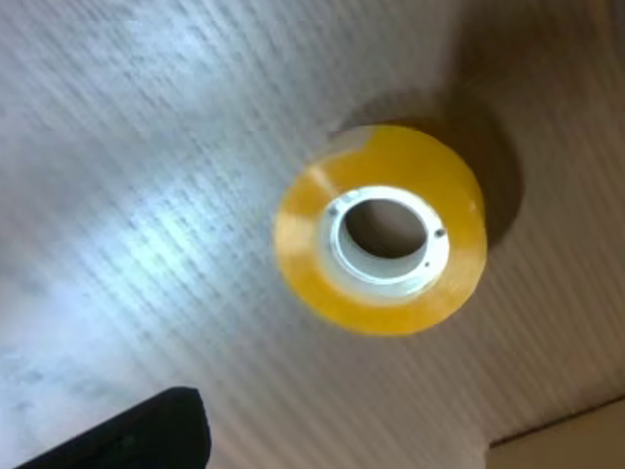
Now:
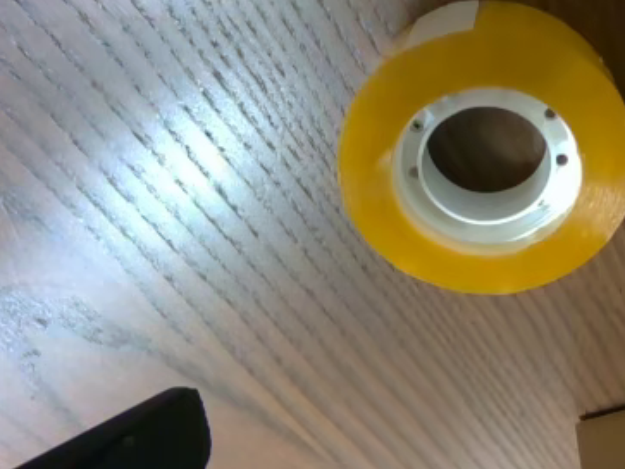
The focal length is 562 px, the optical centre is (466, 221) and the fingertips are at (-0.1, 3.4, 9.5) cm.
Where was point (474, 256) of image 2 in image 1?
[380, 306]
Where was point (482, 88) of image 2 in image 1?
[376, 186]
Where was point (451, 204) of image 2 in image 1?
[362, 267]
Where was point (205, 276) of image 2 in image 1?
[177, 332]
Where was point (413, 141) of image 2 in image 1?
[330, 223]
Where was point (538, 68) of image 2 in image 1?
[413, 172]
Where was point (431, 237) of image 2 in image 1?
[348, 293]
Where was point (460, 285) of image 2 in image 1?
[370, 329]
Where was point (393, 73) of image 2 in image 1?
[314, 175]
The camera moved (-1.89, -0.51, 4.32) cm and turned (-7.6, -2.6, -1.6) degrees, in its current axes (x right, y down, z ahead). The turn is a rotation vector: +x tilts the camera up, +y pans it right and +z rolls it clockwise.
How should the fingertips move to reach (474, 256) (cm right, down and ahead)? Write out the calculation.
In image 1: (380, 306)
Lens distortion: small
Corrected for the turn = (380, 306) rotated by (7.6, 2.6, 1.6) degrees = (405, 229)
Parallax in x = 405 - 474 = -69 px
Pixels from centre = 405 - 466 = -61 px
Depth = (focal length · move right - pixels from centre · move ahead) / parallax = (562 · (-1.89) - (-61) · 4.32) / (-69) = (-1062.18 - (-263.52)) / (-69) = -798.66 / (-69) = 11.6 cm
Right of the camera = (x - centre x) · depth / focal length = (474 - 466) · 11.6 / 562 = 0.2 cm
Down from the camera = (y - centre y) · depth / focal length = (256 - 221) · 11.6 / 562 = 0.7 cm
From the fingertips = (right, down, depth) - fingertips = (0.2, 0.7, 11.6) - (-0.1, 3.4, 9.5) = (0.3, -2.7, 2.1) cm
Would the fingertips close on that exact spot? no
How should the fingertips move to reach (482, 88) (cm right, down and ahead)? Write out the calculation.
In image 1: (376, 186)
Lens distortion: small
Corrected for the turn = (376, 186) rotated by (7.6, 2.6, 1.6) degrees = (403, 108)
Parallax in x = 403 - 482 = -79 px
Pixels from centre = 403 - 466 = -63 px
Depth = (focal length · move right - pixels from centre · move ahead) / parallax = (562 · (-1.89) - (-63) · 4.32) / (-79) = (-1062.18 - (-272.16)) / (-79) = -790.02 / (-79) = 10.0 cm
Right of the camera = (x - centre x) · depth / focal length = (482 - 466) · 10.0 / 562 = 0.3 cm
Down from the camera = (y - centre y) · depth / focal length = (88 - 221) · 10.0 / 562 = -2.4 cm
From the fingertips = (right, down, depth) - fingertips = (0.3, -2.4, 10.0) - (-0.1, 3.4, 9.5) = (0.4, -5.8, 0.5) cm
Would the fingertips close on that exact spot? no
